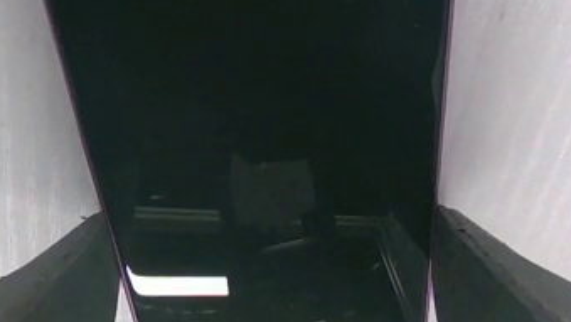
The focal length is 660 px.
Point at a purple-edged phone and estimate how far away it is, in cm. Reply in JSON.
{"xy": [251, 21], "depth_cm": 11.7}
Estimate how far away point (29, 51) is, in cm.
12.7
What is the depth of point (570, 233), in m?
0.160
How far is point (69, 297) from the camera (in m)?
0.108
